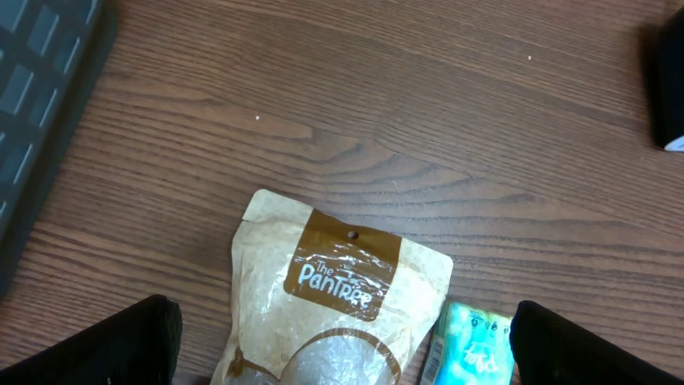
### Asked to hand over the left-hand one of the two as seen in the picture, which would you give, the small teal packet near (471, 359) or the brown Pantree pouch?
the brown Pantree pouch

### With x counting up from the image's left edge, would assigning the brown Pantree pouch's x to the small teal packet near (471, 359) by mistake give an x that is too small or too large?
too small

